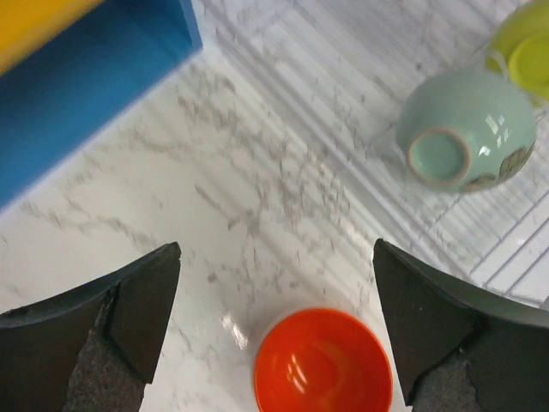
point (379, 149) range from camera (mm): 387
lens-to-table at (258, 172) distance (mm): 375
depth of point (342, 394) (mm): 282
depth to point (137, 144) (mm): 374
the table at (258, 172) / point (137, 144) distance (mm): 139
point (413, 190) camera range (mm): 380
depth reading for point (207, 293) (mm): 348
